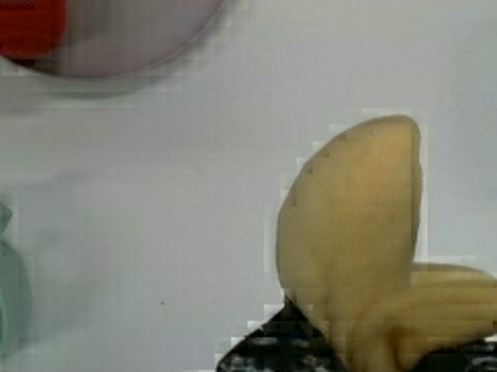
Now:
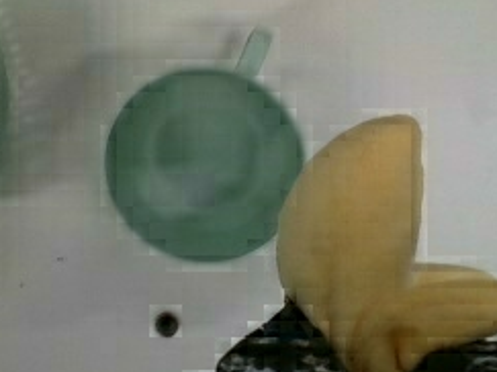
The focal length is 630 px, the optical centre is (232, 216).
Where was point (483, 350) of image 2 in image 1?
on the gripper
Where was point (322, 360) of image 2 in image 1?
on the gripper
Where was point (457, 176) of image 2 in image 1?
out of view
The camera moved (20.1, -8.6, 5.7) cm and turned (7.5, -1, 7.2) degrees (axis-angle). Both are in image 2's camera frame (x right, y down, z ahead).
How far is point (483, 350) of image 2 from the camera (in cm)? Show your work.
Same point in image 1: it moves with the camera, so can't triangulate
Depth ≈ 13.4 cm
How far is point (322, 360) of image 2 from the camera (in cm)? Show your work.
Same point in image 1: it moves with the camera, so can't triangulate
Depth ≈ 12.5 cm
